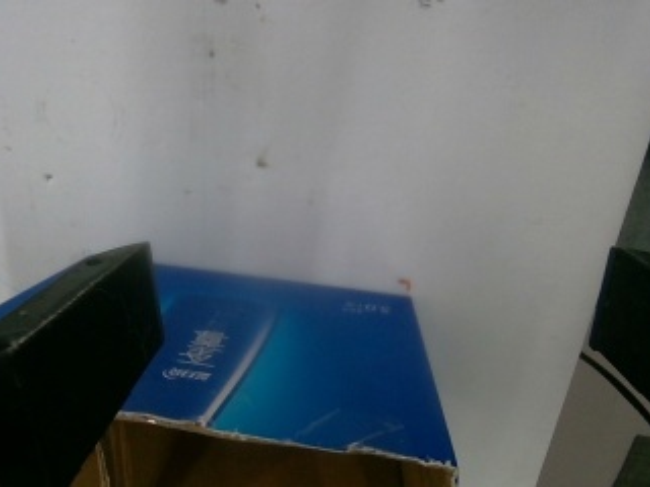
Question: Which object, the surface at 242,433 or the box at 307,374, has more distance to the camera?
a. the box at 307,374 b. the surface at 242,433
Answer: a

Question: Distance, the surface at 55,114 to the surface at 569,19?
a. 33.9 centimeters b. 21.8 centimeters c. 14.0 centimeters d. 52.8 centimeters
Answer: a

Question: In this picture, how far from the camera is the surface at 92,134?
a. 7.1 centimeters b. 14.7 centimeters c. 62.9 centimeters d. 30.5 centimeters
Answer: d

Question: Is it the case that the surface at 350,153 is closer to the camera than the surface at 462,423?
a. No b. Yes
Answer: b

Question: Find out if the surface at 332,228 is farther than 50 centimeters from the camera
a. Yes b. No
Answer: b

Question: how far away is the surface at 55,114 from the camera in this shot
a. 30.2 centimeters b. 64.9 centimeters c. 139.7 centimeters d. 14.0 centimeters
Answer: a

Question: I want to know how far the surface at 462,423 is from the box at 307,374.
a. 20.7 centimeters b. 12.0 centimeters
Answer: a

